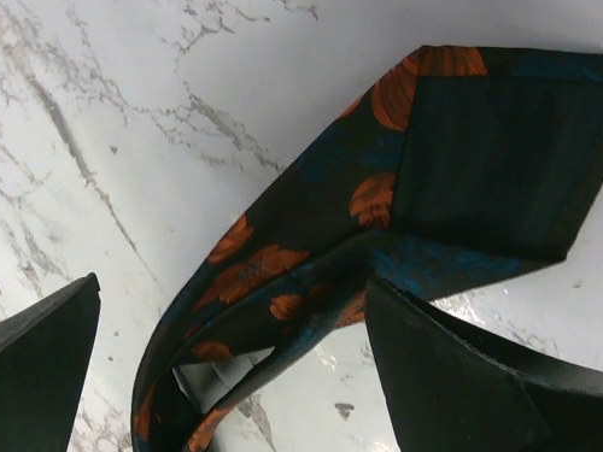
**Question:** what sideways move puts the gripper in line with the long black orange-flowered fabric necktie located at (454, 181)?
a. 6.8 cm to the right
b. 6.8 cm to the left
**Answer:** a.

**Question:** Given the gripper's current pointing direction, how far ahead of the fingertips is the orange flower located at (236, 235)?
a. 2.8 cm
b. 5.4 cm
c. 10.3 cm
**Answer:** a.

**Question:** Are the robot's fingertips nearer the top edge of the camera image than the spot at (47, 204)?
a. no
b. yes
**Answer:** a.

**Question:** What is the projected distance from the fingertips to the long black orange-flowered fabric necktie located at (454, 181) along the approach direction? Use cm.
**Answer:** 2.0 cm

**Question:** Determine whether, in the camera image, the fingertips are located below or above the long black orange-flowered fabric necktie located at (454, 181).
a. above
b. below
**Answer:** b.

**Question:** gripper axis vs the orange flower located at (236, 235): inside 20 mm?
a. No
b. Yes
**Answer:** b.

